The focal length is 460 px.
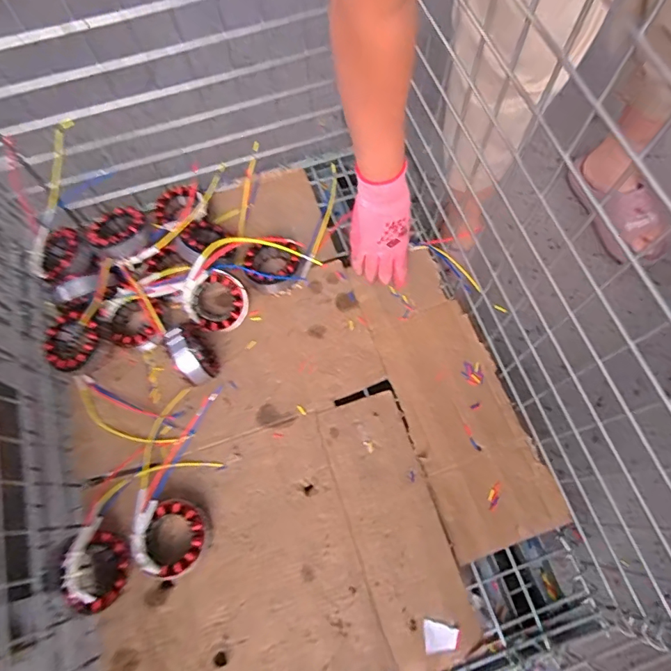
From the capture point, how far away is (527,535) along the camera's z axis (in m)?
0.57

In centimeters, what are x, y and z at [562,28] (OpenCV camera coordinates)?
(20.4, -27.6, 41.1)

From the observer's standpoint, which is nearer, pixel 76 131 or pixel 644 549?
pixel 644 549

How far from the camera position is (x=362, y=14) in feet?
1.01

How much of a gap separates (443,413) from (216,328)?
341mm

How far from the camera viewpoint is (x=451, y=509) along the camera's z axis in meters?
0.58

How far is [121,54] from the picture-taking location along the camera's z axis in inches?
20.65

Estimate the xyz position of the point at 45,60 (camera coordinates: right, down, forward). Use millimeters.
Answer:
(-319, -303, 503)

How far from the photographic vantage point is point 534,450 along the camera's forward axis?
0.60 metres

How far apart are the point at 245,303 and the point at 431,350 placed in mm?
277

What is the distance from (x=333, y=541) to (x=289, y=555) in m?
0.06

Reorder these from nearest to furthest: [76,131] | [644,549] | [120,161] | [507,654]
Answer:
[644,549] → [507,654] → [76,131] → [120,161]

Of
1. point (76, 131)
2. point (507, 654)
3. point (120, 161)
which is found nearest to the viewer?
point (507, 654)

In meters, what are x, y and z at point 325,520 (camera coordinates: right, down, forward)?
(-0.013, 0.238, 0.588)

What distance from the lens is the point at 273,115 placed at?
0.67m

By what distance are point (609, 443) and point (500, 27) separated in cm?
41.8

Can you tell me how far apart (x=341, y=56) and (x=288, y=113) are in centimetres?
35.2

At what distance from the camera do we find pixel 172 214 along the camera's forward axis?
0.74 m

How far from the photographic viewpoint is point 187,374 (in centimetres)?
59.8

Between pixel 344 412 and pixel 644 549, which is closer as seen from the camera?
pixel 644 549

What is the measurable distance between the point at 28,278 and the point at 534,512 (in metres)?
0.80

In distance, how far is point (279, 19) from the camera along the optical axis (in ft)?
1.81
